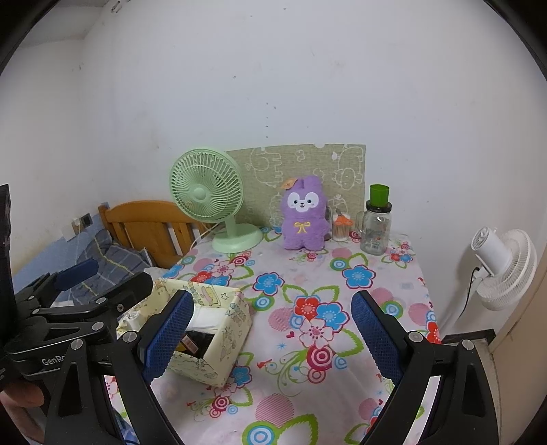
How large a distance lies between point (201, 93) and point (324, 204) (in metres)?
0.570

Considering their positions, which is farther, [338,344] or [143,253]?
[143,253]

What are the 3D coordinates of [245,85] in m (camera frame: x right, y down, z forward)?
(-0.082, -0.472, 0.545)

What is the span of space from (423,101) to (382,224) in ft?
1.313

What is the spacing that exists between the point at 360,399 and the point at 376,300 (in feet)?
0.730

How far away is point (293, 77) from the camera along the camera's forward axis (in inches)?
19.52

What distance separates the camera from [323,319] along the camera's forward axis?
38.2 cm

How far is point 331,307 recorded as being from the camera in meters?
0.407

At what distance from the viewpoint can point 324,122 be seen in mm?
544

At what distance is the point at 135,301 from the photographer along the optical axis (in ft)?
0.375

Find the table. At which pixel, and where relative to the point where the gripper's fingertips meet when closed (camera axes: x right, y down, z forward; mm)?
[342,274], offset (172, 61, 363)

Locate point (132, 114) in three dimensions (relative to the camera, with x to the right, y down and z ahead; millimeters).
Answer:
(-645, -557, 700)

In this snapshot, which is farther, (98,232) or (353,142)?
(98,232)

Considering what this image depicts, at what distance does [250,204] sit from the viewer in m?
0.756

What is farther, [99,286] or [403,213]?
[99,286]

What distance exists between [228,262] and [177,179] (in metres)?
0.275

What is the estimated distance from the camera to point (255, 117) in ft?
1.948

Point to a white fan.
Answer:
(503, 267)

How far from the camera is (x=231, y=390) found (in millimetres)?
264
